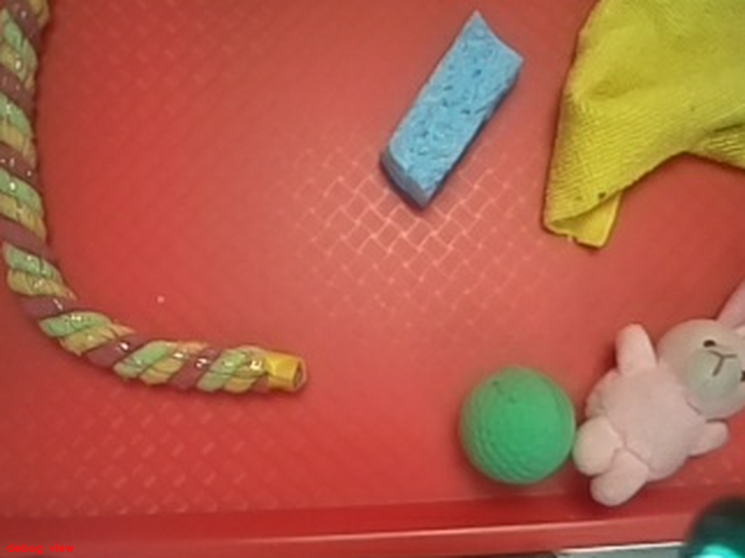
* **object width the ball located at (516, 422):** 3.8 cm
